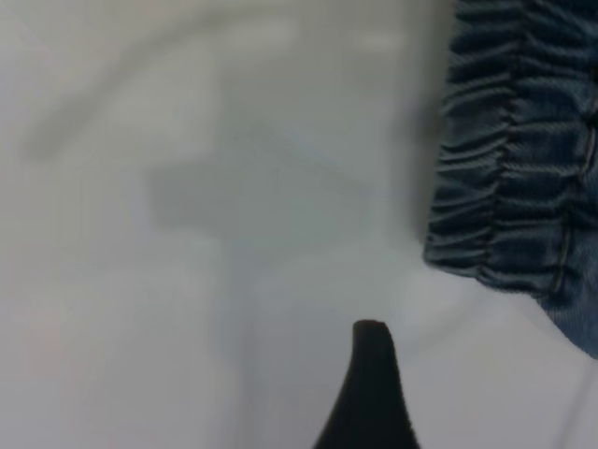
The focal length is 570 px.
more distant of point (156, 331) / point (457, 94): point (156, 331)
point (337, 59) camera depth: 0.211 m
estimated depth of point (302, 142): 0.220 m
estimated 3D distance, point (457, 94) to point (302, 142): 0.059 m
camera depth of point (273, 219): 0.230 m
depth reading for point (449, 287): 0.241 m
